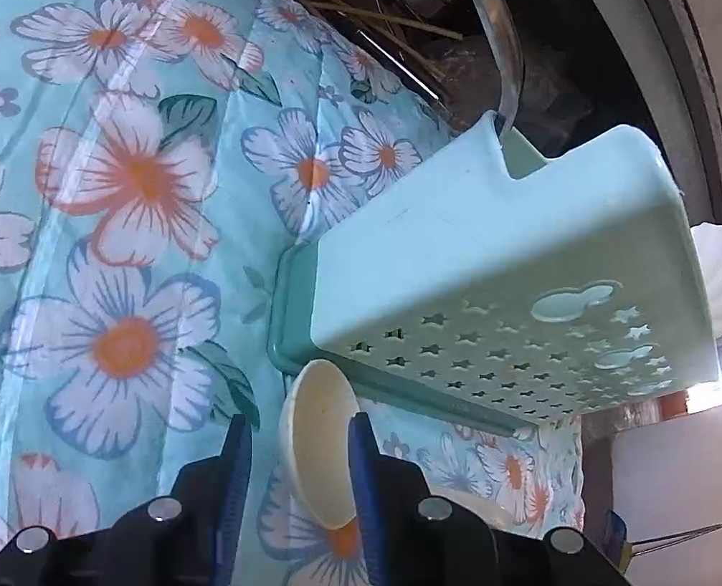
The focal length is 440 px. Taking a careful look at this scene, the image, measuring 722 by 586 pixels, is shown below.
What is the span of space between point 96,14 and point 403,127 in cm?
20.0

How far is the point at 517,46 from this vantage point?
0.09 metres

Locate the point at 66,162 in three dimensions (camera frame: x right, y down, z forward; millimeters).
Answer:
(-90, -43, 111)

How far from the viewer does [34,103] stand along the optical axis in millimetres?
105

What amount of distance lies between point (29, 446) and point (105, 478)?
0.90 inches

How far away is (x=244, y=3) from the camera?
8.35 inches

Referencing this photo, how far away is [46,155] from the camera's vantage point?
0.349ft

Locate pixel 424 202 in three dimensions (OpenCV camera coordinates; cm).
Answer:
(1.9, -2.7, 12.8)

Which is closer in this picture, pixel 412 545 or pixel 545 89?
pixel 412 545

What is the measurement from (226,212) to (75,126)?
6.4 cm

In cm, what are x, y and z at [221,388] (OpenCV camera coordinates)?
(-4.4, 3.0, 13.2)

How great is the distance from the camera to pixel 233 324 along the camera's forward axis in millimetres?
144

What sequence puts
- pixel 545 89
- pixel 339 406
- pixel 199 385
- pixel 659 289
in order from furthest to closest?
pixel 545 89 → pixel 339 406 → pixel 199 385 → pixel 659 289

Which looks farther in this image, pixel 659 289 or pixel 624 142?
pixel 659 289

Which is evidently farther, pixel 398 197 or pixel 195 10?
pixel 195 10

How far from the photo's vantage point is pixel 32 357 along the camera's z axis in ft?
0.29

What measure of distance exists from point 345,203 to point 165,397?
0.12 meters

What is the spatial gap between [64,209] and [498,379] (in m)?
0.17

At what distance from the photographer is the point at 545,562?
6.4 cm

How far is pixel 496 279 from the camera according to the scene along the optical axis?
4.13 inches

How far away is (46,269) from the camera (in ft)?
0.33

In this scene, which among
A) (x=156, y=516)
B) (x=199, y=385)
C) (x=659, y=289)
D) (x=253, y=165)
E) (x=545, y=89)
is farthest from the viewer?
(x=545, y=89)

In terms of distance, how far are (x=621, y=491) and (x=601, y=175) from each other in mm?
2979
